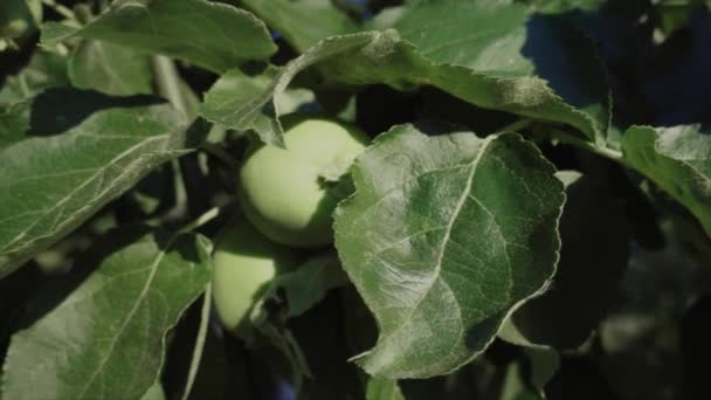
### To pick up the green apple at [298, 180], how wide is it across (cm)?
4.2

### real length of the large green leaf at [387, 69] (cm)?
11.6

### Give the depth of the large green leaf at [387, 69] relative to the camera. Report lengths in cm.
47.1

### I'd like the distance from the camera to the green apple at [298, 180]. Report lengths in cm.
47.1

